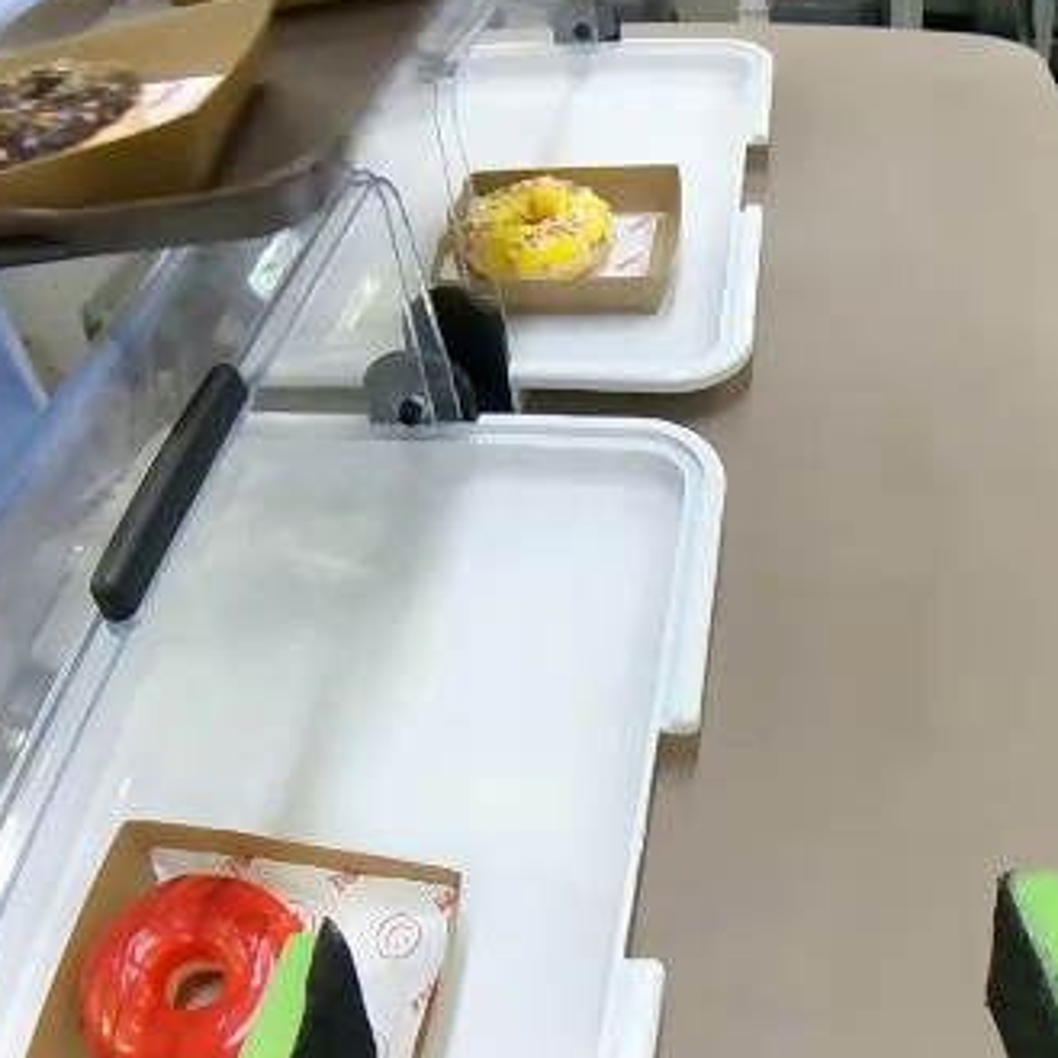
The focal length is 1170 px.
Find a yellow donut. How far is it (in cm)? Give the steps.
Pixel: (541, 226)
Opposite edges: (464, 228), (609, 228)
Size in the image = 609 - 464 = 145 px
Physical size ≈ 9.2 cm
Distance from the camera = focal length * physical size / size in the image = 1170 * 9.2 / 145 = 74.2 cm
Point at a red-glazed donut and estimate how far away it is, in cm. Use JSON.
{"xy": [204, 924], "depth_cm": 39.5}
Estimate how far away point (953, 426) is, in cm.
62.6
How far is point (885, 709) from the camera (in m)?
0.49
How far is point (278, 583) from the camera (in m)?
0.53
